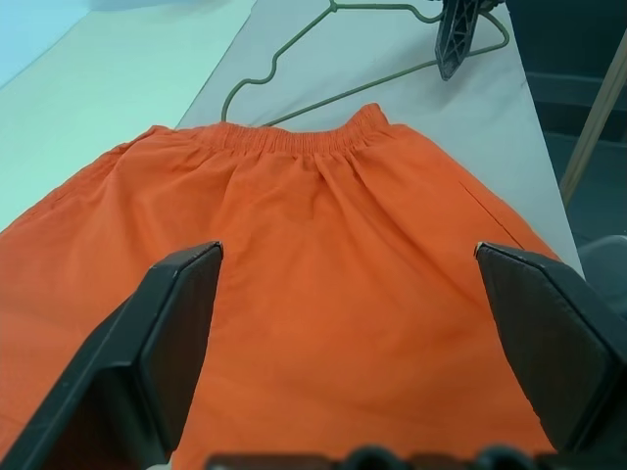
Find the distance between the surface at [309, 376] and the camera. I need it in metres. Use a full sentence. The range from the camera to the surface at [309, 376] is 0.239 metres.
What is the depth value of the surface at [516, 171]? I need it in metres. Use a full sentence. Measured from the camera, the surface at [516, 171] is 0.326 metres away.
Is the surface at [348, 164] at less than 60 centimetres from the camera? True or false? true
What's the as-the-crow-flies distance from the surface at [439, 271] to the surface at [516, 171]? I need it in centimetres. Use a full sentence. Between the surface at [439, 271] and the surface at [516, 171], the distance is 13.3 centimetres.
